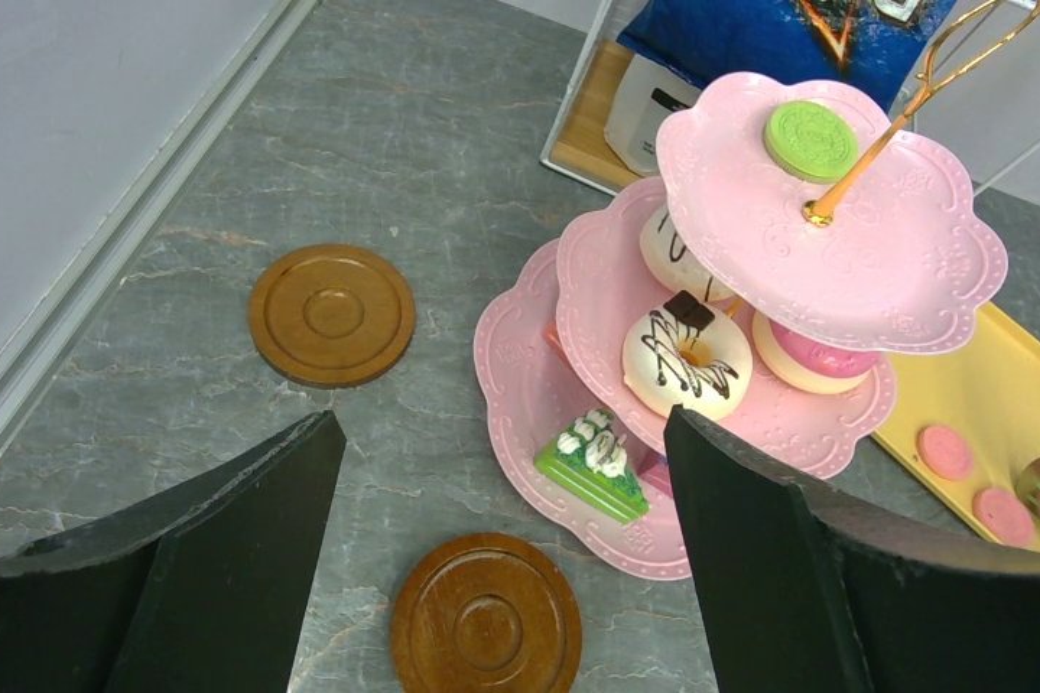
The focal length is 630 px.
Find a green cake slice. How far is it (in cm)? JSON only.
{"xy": [582, 458], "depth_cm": 37.8}
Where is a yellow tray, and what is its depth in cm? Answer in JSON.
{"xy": [998, 389], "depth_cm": 53.5}
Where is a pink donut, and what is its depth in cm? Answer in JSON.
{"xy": [998, 511], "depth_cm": 46.6}
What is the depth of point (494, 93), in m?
0.576
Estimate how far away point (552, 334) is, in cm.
44.6
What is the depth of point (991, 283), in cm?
26.2
